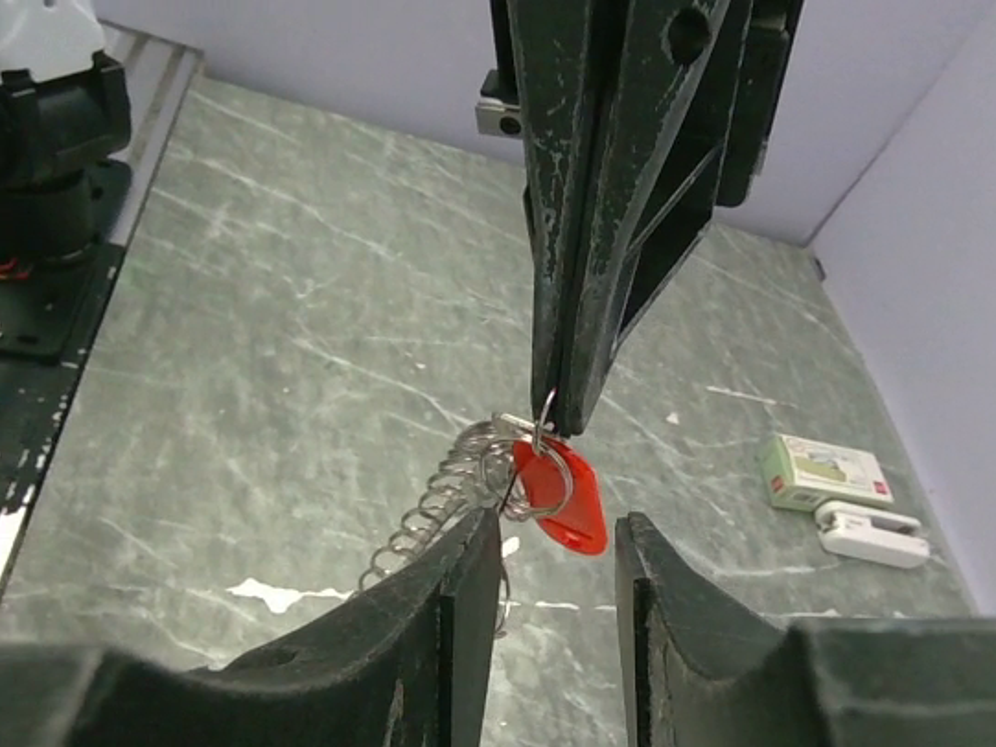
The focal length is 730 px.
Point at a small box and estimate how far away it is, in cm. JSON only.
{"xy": [807, 473], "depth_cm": 60.7}
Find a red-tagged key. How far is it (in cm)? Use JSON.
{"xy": [542, 492], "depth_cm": 16.8}
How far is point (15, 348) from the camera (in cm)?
42.8
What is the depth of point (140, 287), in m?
0.499
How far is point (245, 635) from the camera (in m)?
0.394
